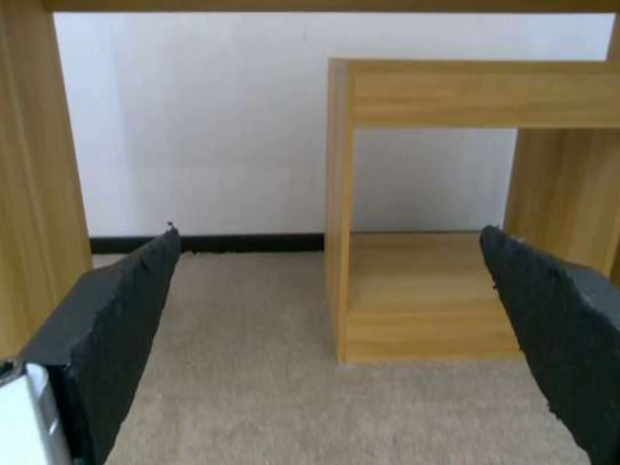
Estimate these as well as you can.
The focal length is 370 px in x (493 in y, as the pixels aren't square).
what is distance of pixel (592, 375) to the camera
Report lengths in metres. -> 0.080m
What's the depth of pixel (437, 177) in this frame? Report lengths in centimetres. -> 120.7cm
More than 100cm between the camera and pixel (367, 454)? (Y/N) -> N
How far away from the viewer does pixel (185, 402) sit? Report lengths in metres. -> 0.702m
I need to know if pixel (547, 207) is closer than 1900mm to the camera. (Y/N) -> Y
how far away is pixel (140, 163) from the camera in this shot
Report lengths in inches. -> 45.3in
